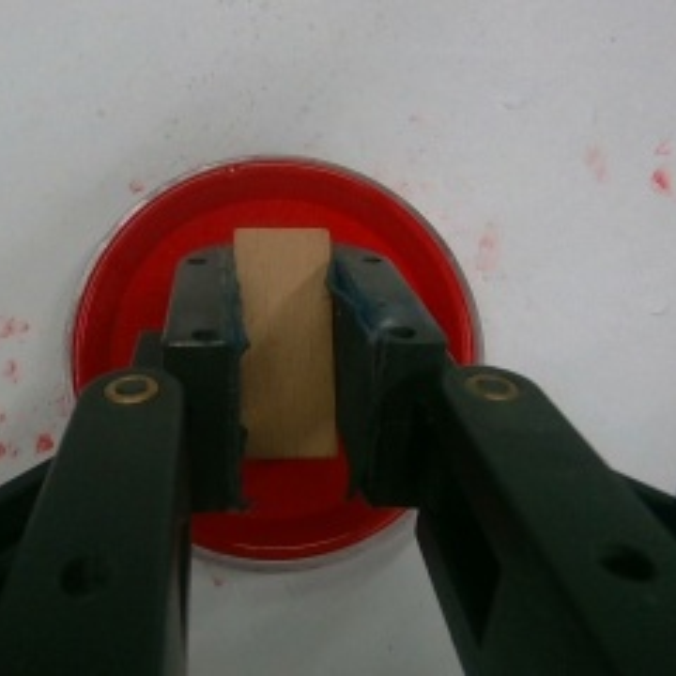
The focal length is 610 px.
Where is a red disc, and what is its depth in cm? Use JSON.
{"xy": [299, 525], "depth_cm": 11.1}
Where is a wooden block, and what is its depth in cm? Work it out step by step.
Pixel: (283, 257)
Endpoints: (282, 228), (289, 456)
Apparent span = √((289 − 282)² + (456 − 228)²) = 228 px
True span ≈ 3.9 cm
Distance = focal length × true span / apparent span = 610 × 3.9 / 228 = 10.4 cm
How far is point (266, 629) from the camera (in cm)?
12.0
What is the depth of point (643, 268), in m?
0.131
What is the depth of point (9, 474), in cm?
12.6
